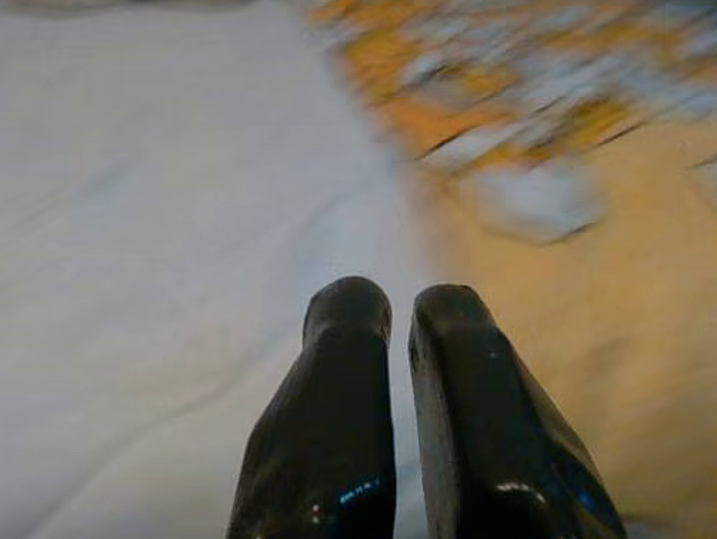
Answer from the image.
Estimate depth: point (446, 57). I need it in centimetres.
Somewhere near 79.2 cm.
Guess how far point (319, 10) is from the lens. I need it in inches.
Estimated at 40.1 in.
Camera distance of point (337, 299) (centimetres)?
It's 9.5 cm away.
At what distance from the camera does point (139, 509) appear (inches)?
About 11.1 in.
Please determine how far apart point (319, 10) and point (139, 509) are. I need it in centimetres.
Around 93.5 cm.
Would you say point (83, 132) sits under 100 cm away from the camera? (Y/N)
Y
